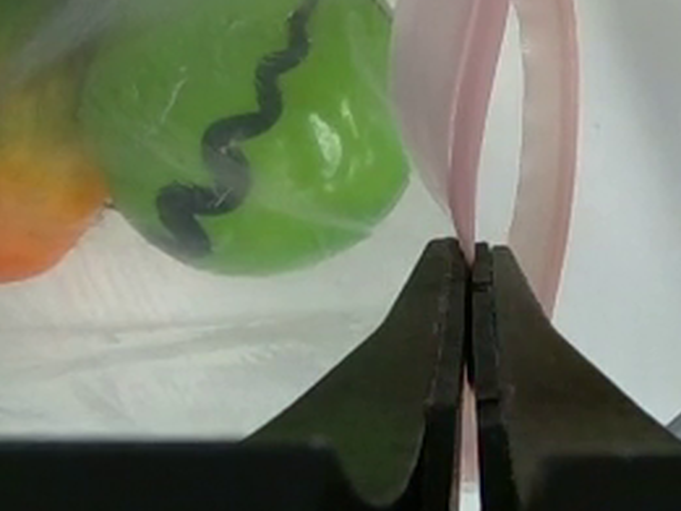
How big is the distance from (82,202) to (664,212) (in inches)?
12.78

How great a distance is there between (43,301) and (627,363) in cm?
29.0

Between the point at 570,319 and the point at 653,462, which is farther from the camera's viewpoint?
the point at 570,319

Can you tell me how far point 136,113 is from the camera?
0.805ft

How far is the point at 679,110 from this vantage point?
494 mm

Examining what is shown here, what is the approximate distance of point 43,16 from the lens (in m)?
0.271

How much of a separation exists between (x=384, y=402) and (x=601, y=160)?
40.9 centimetres

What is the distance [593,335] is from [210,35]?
1.031 feet

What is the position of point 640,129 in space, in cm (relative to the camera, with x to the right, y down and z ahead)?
(14.7, -6.2, 48.4)

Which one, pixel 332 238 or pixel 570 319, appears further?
pixel 570 319

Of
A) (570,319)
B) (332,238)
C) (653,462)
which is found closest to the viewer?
(653,462)

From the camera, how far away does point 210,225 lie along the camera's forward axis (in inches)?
9.64

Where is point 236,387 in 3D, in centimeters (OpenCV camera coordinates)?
(-3.8, 4.9, 40.3)

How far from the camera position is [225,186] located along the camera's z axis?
9.39 inches

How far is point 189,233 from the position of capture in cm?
24.9

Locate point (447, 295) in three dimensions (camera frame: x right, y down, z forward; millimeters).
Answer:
(12, 5, 118)

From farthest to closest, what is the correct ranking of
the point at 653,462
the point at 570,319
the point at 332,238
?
1. the point at 570,319
2. the point at 332,238
3. the point at 653,462

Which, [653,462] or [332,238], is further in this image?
[332,238]

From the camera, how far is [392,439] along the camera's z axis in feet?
0.263

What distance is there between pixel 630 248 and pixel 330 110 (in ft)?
0.994

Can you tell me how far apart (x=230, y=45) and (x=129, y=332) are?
0.544 ft

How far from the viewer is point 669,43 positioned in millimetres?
483

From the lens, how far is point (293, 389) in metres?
0.415
